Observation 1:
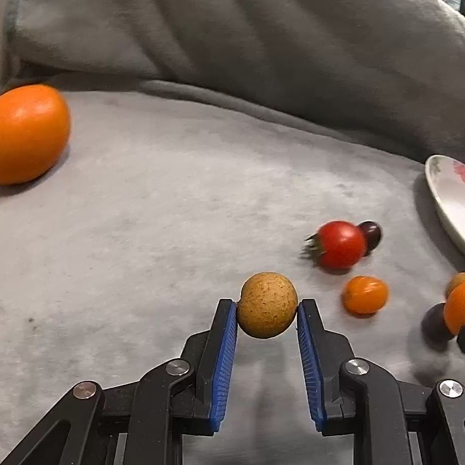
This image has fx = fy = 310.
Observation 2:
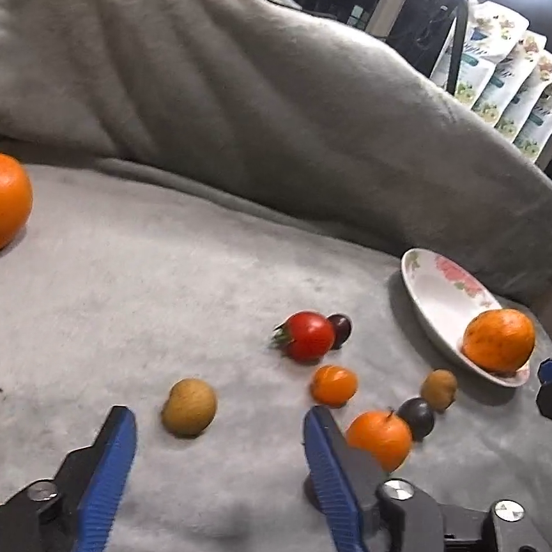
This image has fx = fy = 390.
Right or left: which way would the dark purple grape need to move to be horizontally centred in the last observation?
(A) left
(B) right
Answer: A
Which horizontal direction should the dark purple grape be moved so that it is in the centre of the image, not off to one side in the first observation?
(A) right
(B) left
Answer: B
